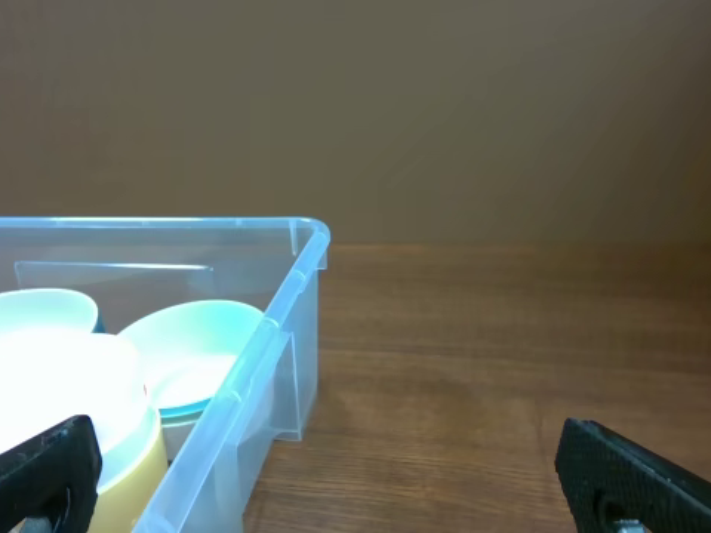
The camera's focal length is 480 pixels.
**Question:** How much is the distance from pixel column 299, row 363 to pixel column 464, row 359? Use millimeters.
**Answer:** Between pixel column 299, row 363 and pixel column 464, row 359, the distance is 162 mm.

**Question:** How far off is pixel column 299, row 363 from whoever took this picture? Use millimeters.
**Answer:** From the lens, pixel column 299, row 363 is about 315 mm away.

**Question:** Depth reading at pixel column 576, row 495? Use millimeters.
**Answer:** By my estimate, pixel column 576, row 495 is 91 mm from the camera.

**Question:** For this image, determine the depth of pixel column 575, row 83. Use millimeters.
**Answer:** From where the picture was taken, pixel column 575, row 83 is about 519 mm away.

**Question:** In this image, which is closer: pixel column 442, row 276 or pixel column 683, row 481?
**Answer:** Depth-wise, of pixel column 442, row 276 and pixel column 683, row 481, the nearer is pixel column 683, row 481.

**Question:** please estimate depth for pixel column 452, row 339
Use millimeters.
**Answer:** The estimated depth of pixel column 452, row 339 from the camera is 438 mm.

**Question:** Find the distance between pixel column 464, row 359 and the camera. Use millimeters.
**Answer:** The camera sees pixel column 464, row 359 at a depth of 413 mm.

**Question:** Straight-line distance, pixel column 442, row 276 to pixel column 576, row 495? Use millimeters.
**Answer:** The distance from pixel column 442, row 276 to pixel column 576, row 495 is 461 mm.

